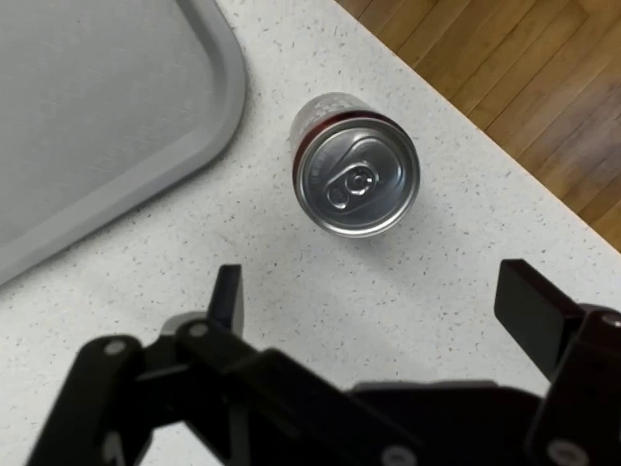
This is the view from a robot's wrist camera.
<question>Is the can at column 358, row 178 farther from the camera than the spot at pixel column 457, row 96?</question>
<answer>No.</answer>
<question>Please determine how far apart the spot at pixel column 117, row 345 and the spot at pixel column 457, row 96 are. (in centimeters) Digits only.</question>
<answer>109.9</answer>
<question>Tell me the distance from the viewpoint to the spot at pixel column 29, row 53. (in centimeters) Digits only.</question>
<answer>27.9</answer>
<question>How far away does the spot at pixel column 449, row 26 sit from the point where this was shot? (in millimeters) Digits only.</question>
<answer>1036</answer>
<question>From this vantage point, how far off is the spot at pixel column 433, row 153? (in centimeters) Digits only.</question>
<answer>30.4</answer>
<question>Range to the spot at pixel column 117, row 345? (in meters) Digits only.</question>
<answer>0.105</answer>
